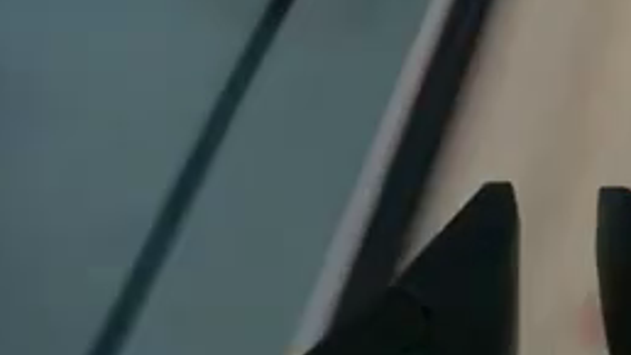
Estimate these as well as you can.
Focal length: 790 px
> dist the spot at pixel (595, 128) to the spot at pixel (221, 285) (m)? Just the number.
1.3
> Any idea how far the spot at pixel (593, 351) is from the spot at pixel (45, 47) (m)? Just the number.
2.2
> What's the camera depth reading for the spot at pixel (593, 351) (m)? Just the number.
0.3
